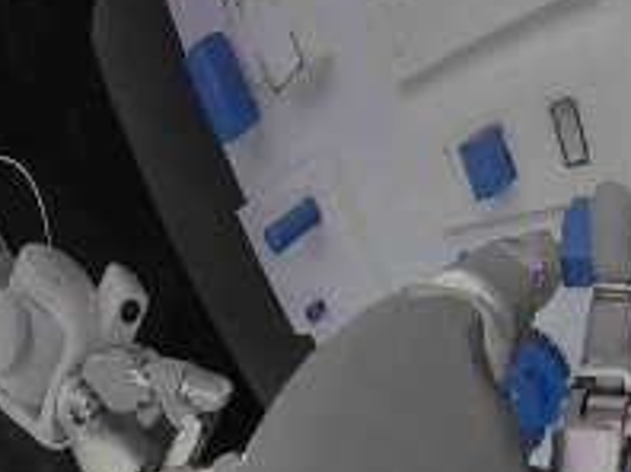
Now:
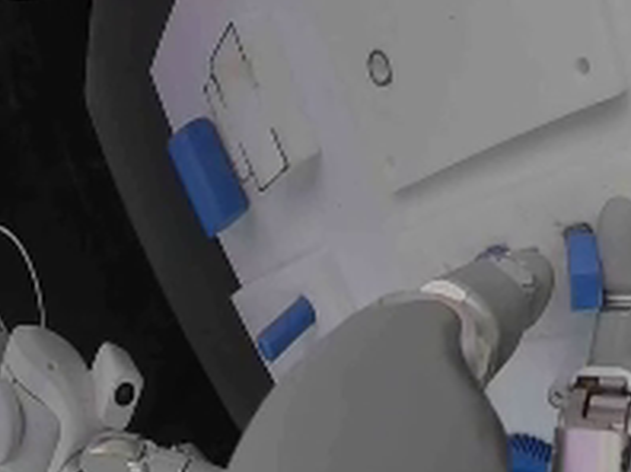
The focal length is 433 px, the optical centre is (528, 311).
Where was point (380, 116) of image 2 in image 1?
[391, 12]
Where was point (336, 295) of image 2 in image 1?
[340, 193]
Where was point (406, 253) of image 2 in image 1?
[408, 140]
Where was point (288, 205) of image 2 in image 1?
[297, 114]
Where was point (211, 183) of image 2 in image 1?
[225, 92]
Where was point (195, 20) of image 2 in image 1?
out of view
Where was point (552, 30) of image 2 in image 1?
out of view
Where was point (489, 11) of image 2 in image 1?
out of view
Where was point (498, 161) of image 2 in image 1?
[494, 47]
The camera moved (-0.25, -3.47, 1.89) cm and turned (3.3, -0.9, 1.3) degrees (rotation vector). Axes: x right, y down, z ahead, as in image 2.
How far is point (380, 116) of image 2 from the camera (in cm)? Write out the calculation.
In image 1: (391, 12)
Lens distortion: too large to triangulate
Depth ≈ 16.5 cm
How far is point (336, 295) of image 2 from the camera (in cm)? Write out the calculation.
In image 1: (340, 193)
Lens distortion: too large to triangulate
Depth ≈ 23.7 cm
